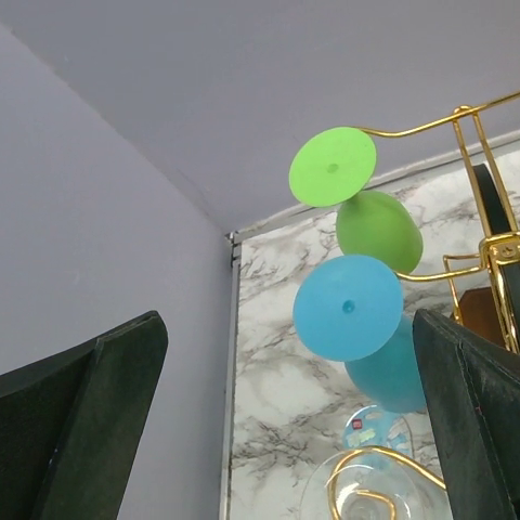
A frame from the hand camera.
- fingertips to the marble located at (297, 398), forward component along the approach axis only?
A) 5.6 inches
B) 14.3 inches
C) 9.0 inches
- A)
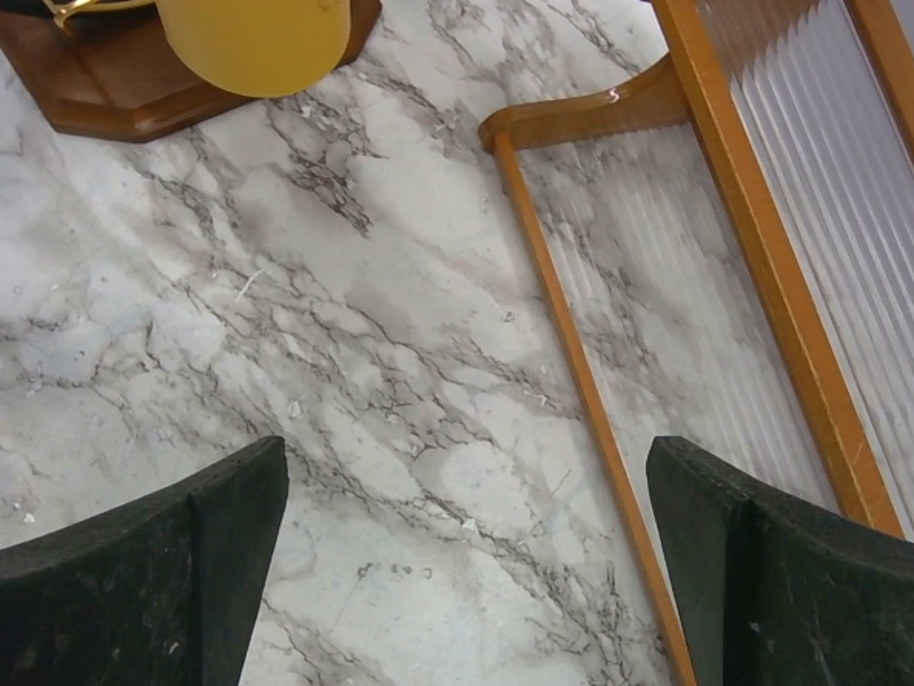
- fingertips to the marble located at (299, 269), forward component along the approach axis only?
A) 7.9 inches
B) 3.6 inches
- A)
